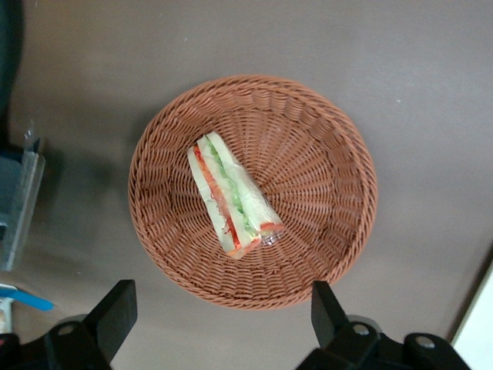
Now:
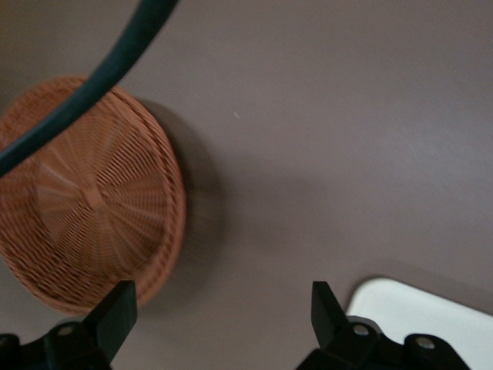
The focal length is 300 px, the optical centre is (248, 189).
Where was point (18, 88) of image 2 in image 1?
[129, 86]
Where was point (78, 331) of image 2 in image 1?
on the gripper
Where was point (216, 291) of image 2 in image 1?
[371, 262]
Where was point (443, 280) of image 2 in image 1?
out of view
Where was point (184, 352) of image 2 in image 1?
hidden
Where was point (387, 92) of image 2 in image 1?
out of view
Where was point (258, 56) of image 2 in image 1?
[425, 39]
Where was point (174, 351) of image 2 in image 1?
hidden
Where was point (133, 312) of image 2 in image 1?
on the gripper
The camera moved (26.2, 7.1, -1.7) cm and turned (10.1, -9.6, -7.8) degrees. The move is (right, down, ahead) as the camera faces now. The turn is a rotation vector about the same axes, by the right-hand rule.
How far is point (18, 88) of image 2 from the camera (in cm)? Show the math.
Same point in image 1: (129, 86)
Lens distortion: small
Corrected for the turn = (129, 86) rotated by (-10.1, 9.6, 7.8) degrees = (198, 135)
Shift in x = 198 - 18 = 180 px
Pixels from centre = 198 - 248 = -50 px
Depth = (focal length · move right - pixels from centre · move ahead) / shift = (300 · 26.2 - (-50) · (-1.7)) / 180 = (7860 - 85) / 180 = 7775 / 180 = 43.2 cm
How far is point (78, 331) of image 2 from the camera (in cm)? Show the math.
Same point in image 1: it moves with the camera, so can't triangulate
Estimated depth ≈ 10.4 cm
